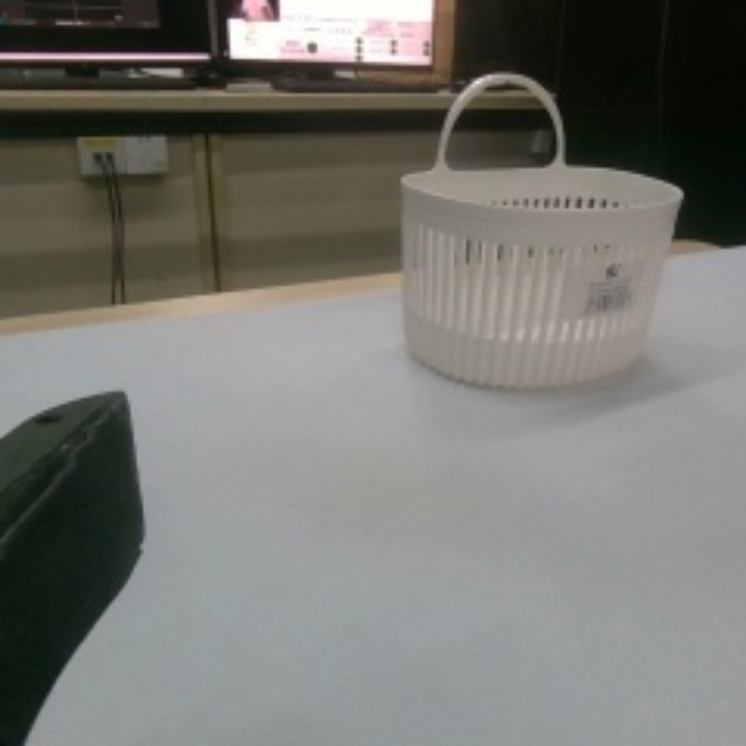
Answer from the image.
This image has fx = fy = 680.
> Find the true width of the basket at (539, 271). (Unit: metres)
approx. 0.14 metres
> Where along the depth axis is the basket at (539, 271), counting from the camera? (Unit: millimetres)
approx. 331 millimetres
